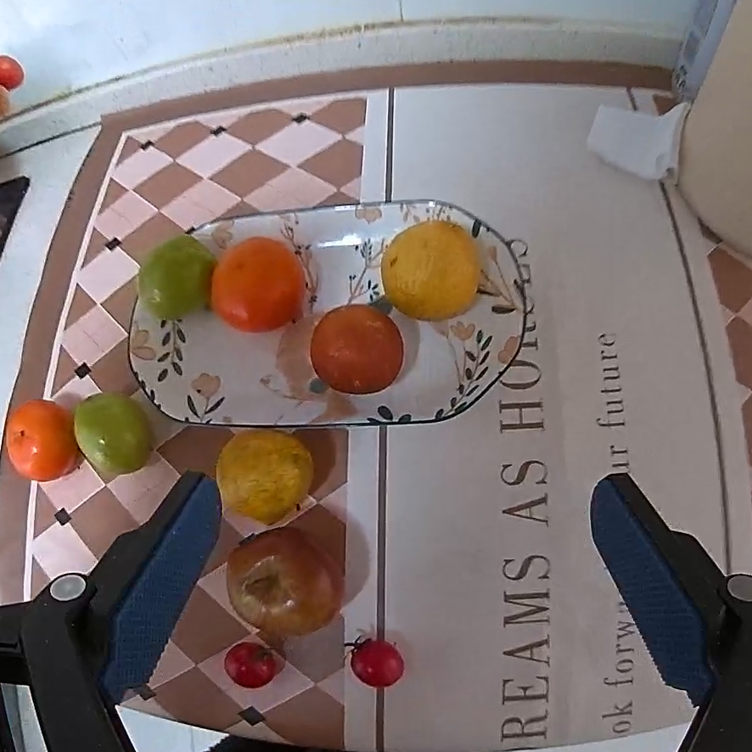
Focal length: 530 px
Question: Give me the width of the dark orange located at (259,275), please. [centimeters]
Answer: 6.2 centimetres.

Question: Which has more distance from the camera: the brown apple located at (287,585) or the lime located at (174,275)?
Answer: The lime.

Question: Is the small red tomato located at (249,662) or the plate located at (202,370) the nearer one?
Answer: The small red tomato.

